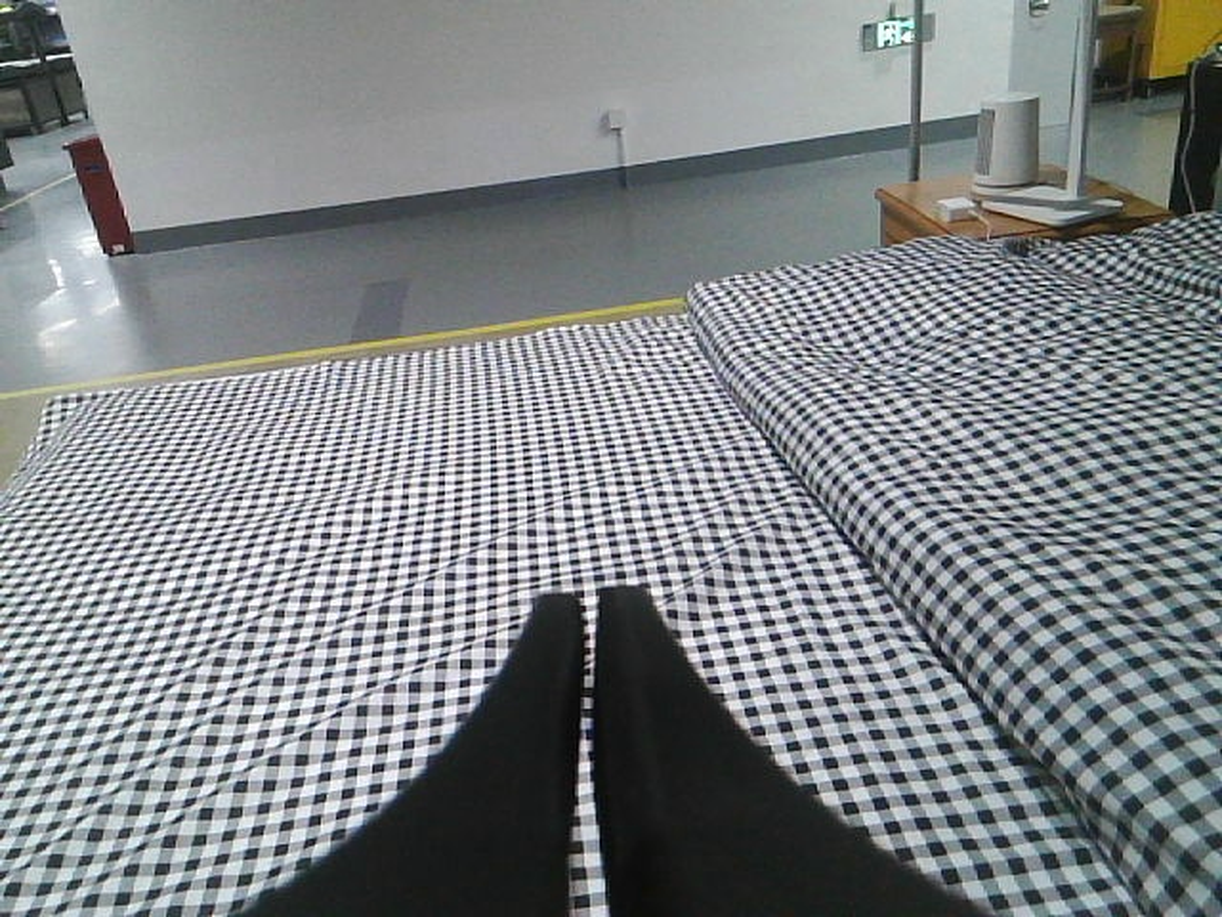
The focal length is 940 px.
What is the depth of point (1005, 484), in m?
0.842
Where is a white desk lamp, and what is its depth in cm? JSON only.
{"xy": [1045, 205], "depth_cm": 179.9}
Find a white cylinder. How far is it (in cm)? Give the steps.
Pixel: (1007, 134)
Opposite edges: (1006, 94), (1006, 186)
Span in pixels = 186 - 94 = 92 px
True span ≈ 17.8 cm
Distance from the camera = focal length * true span / span in pixels = 940 * 17.8 / 92 = 181.9 cm
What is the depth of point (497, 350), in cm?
150.5
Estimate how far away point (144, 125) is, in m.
4.444
